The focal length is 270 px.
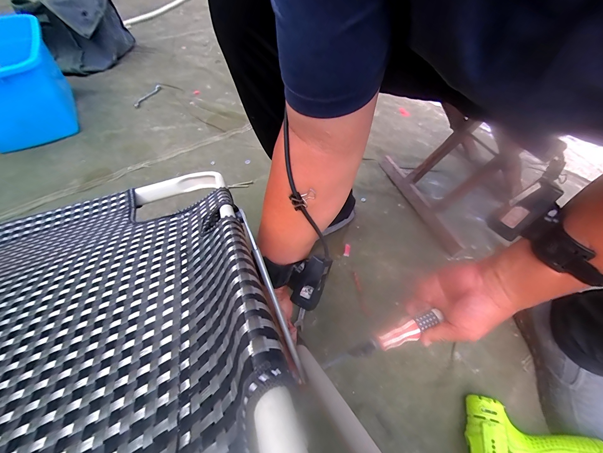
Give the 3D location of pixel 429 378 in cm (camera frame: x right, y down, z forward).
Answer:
(21.1, 25.0, 43.8)

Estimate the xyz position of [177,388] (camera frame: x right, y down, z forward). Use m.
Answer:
(-0.070, 0.091, 0.149)

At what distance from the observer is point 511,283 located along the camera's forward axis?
0.308m

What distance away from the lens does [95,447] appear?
0.139 metres

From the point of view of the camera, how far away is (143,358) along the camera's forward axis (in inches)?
6.91

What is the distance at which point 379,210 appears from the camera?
0.649 meters

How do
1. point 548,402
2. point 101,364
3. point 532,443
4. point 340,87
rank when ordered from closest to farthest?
point 101,364 → point 340,87 → point 532,443 → point 548,402

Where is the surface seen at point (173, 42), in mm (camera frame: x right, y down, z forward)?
(-580, -837, 1206)

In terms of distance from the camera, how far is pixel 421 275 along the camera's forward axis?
0.550m

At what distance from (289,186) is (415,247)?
42.0 centimetres

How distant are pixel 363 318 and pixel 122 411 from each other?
1.369ft

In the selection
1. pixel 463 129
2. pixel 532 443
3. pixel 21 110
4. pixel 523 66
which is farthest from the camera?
pixel 21 110

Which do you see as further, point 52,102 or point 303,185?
point 52,102

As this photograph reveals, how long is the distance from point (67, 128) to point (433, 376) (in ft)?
4.627

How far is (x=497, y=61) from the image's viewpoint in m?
0.165

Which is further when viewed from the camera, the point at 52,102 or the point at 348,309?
the point at 52,102

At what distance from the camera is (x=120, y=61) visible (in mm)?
1044

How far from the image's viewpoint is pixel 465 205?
66.9cm

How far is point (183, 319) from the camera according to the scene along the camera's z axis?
0.193 m

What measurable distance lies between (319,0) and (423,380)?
0.515 m

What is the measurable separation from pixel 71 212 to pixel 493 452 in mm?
700

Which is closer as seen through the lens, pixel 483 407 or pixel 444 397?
pixel 483 407

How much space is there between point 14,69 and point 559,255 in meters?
1.082
